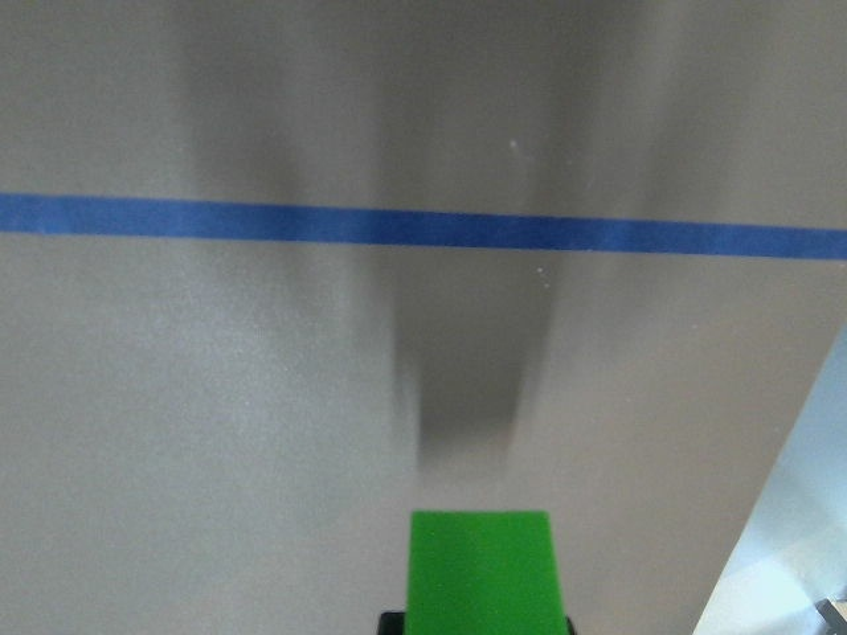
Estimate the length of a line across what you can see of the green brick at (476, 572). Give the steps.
Real size ≈ 3.1 cm
Edge pixels: (408, 572), (557, 572)
Apparent size = 557 - 408 = 149 px
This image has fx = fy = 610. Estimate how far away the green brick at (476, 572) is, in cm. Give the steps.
Distance = focal length × real size / apparent size = 610 × 3.1 / 149 = 12.7 cm
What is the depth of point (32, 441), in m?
0.181
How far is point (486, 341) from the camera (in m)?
0.189
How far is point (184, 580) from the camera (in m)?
0.217
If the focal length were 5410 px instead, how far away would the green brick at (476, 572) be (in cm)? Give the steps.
Distance = focal length × real size / apparent size = 5410 × 3.1 / 149 = 112.6 cm
